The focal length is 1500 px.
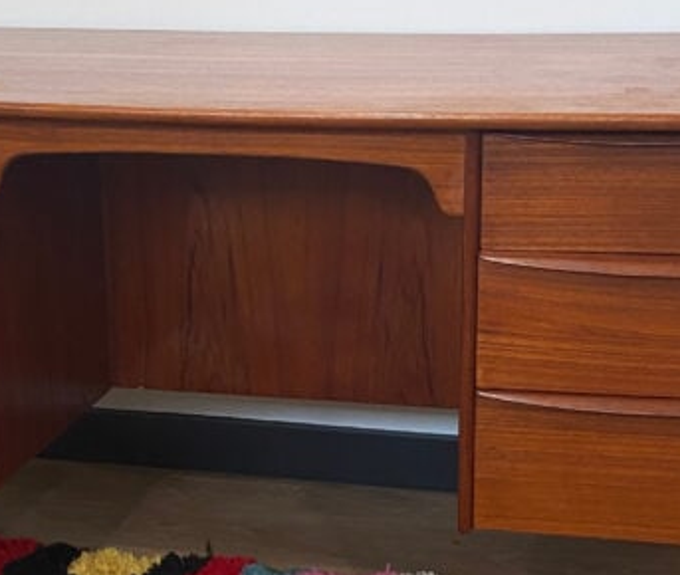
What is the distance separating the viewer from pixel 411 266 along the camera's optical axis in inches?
80.7

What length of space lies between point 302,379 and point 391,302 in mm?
176

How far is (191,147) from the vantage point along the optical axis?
1538mm

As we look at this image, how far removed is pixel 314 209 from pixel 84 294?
34 cm

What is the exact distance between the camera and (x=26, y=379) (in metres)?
1.85

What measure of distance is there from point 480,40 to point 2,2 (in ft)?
2.33

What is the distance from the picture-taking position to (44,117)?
158cm

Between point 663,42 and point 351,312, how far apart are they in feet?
1.77

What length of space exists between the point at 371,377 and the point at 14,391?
530 mm

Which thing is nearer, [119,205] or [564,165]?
[564,165]

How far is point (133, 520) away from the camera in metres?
2.15

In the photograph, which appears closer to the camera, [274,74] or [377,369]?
[274,74]

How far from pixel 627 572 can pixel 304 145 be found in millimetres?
814

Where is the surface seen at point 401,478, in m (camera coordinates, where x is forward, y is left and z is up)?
(2.27, -0.09, -0.29)

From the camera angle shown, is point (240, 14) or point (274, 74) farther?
point (240, 14)

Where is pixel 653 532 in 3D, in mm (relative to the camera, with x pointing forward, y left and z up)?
(1567, -326, -256)

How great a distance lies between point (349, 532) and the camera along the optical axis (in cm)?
212

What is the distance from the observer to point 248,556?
2.04 m

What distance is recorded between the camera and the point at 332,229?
2.06m

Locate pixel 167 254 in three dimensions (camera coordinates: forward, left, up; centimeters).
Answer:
(213, 24, 5)

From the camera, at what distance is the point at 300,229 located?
2.07 meters
